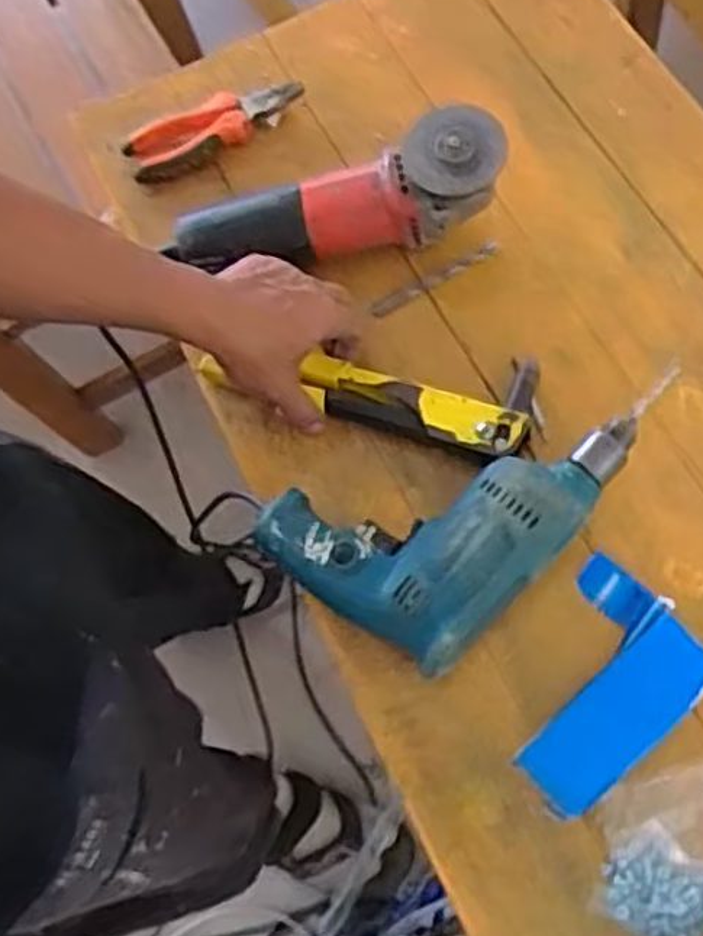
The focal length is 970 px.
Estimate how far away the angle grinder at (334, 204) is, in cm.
74.3
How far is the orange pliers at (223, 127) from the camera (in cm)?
82.8
